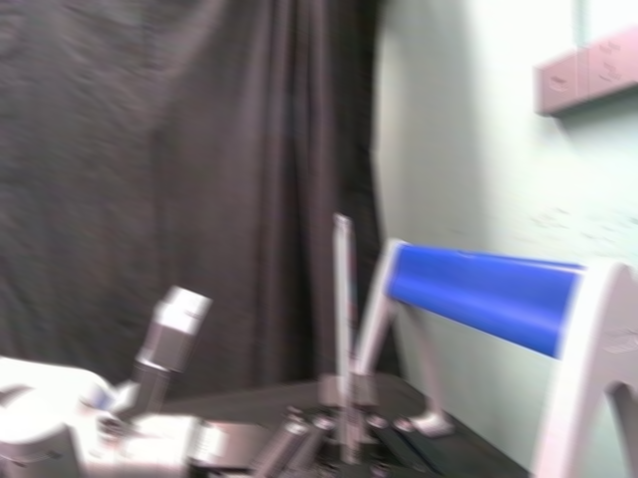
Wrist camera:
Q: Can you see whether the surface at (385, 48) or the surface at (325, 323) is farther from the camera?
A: The surface at (385, 48)
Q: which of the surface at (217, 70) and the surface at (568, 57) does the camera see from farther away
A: The surface at (217, 70)
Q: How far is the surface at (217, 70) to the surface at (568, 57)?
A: 36.0 inches
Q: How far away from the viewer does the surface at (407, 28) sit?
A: 45.8 inches
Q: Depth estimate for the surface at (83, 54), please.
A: 46.3 inches
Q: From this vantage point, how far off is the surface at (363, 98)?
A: 41.1 inches
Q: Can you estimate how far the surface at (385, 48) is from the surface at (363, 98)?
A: 15.2 inches
